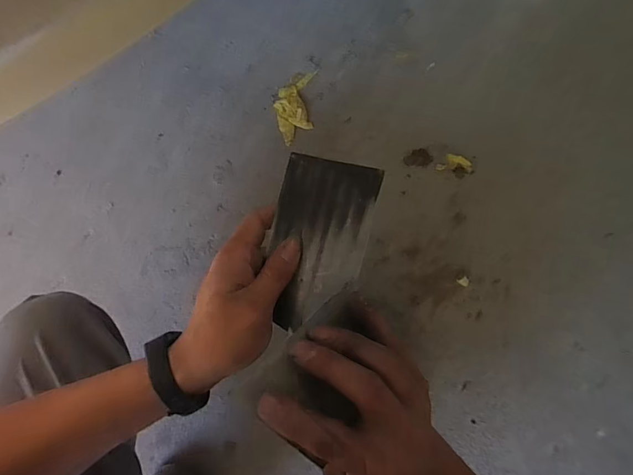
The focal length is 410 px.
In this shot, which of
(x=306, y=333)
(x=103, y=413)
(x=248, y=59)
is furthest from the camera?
(x=248, y=59)

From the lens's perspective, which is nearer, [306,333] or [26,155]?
[306,333]

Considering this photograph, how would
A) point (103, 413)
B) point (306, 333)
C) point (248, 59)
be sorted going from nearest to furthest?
point (306, 333), point (103, 413), point (248, 59)

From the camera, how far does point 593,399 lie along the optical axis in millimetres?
641

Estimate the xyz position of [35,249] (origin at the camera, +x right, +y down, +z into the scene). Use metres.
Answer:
(-0.444, 0.019, 0.646)

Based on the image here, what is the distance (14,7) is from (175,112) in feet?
1.43

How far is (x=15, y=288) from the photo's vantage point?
0.64m

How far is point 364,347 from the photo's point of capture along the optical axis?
9.47 inches

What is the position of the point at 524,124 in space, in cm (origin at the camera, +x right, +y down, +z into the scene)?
(35.1, -19.1, 69.0)

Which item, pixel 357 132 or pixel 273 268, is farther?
pixel 357 132

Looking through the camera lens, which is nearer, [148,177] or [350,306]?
[350,306]

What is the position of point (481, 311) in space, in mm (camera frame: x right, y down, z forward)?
(261, 118, 648)

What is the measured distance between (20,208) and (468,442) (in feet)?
2.61

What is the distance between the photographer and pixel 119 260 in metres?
0.65

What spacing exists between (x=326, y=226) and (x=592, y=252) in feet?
1.72

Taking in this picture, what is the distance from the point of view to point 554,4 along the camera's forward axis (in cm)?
64.9

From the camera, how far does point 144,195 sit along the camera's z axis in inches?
25.32

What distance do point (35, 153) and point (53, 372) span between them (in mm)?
403

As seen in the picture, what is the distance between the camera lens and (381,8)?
0.64m

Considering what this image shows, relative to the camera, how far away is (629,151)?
0.65m

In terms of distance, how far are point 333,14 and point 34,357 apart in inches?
23.79

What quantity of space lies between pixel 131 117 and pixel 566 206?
0.69 meters

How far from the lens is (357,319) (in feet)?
0.90
